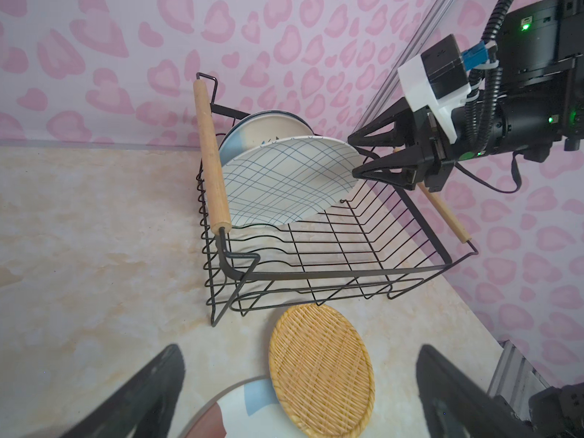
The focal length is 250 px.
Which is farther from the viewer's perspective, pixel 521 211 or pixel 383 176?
pixel 521 211

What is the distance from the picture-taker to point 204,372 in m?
0.313

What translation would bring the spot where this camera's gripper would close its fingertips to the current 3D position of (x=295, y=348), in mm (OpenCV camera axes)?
(5, 132, 277)

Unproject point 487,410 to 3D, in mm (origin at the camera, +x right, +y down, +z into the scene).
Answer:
(50, 45, 61)

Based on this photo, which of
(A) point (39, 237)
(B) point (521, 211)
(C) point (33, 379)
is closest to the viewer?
(C) point (33, 379)

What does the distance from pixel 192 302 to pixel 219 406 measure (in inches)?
5.08

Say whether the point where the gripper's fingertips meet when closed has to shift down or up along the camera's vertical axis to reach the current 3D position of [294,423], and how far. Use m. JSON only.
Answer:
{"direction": "down", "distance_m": 0.182}

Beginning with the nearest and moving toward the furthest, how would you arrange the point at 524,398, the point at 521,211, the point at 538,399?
1. the point at 538,399
2. the point at 524,398
3. the point at 521,211

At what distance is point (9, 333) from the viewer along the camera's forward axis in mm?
260

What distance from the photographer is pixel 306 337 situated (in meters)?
0.390

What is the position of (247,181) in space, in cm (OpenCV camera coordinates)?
(-6.5, -5.1, 36.1)

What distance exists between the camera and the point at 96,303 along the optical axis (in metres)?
0.308

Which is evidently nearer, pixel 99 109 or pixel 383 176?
pixel 383 176

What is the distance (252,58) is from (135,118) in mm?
261

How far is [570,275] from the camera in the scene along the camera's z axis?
552mm

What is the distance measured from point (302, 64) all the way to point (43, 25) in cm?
45.1

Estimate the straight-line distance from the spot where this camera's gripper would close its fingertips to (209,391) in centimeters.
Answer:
27.5

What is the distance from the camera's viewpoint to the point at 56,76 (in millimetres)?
383

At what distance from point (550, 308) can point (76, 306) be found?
93.8 centimetres

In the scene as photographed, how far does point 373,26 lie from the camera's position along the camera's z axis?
0.614 meters

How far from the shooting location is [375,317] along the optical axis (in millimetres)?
491

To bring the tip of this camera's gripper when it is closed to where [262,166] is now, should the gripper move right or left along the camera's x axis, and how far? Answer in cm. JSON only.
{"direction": "left", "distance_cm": 4.1}

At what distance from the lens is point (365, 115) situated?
848 mm

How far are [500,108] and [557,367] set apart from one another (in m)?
0.705

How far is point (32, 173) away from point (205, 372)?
37.5 cm

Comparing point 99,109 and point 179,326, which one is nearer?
point 179,326

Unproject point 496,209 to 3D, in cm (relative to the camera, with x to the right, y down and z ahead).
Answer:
(54.5, -2.3, 63.9)
